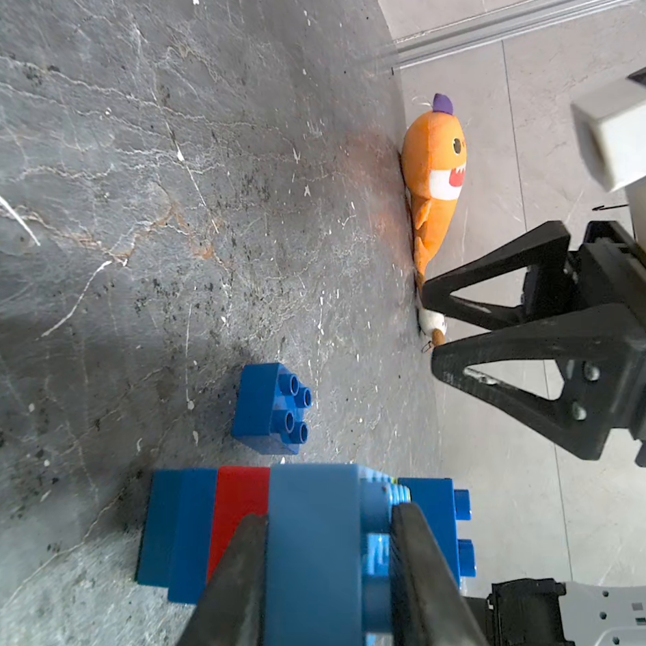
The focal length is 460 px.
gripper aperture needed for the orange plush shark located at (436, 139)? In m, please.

0.075 m

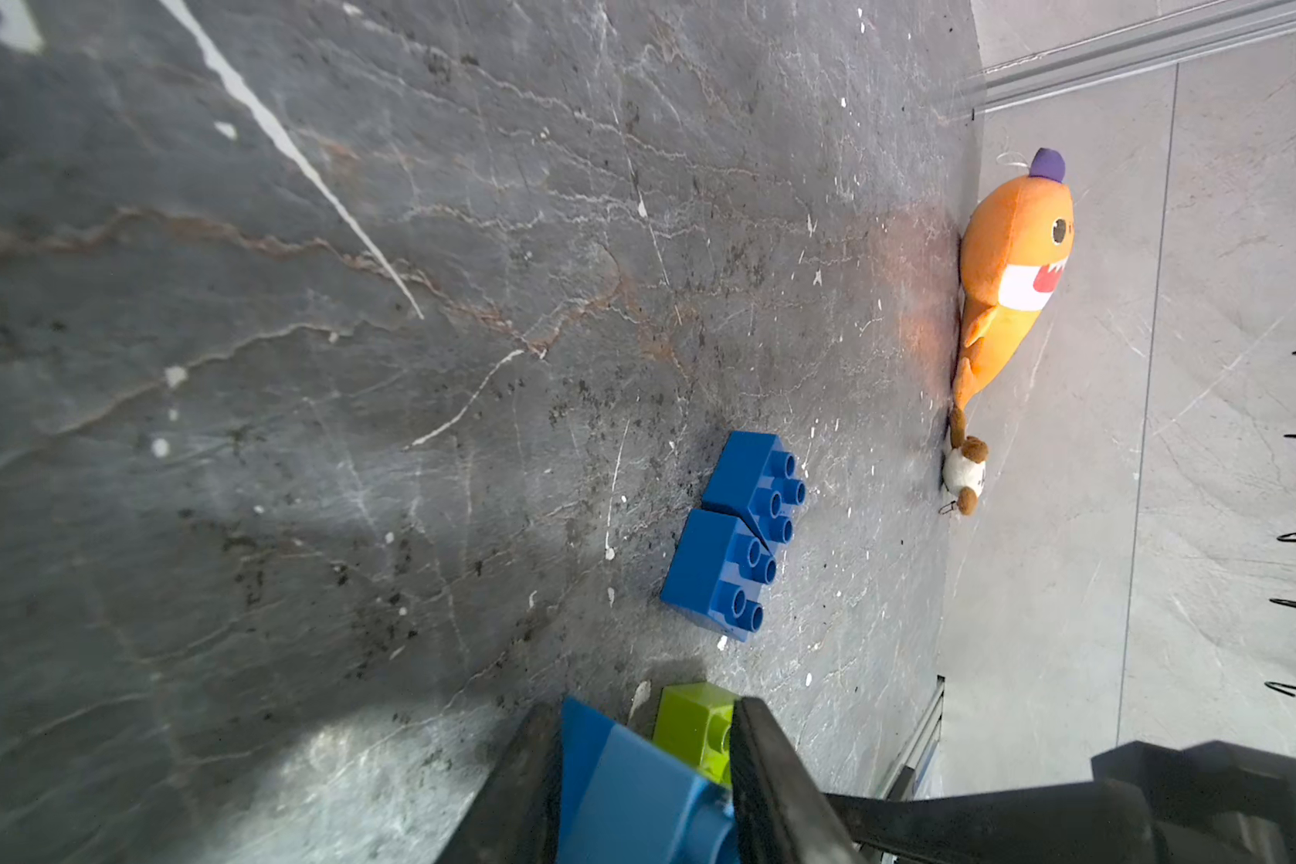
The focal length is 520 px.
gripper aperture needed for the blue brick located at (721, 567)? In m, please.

0.032 m

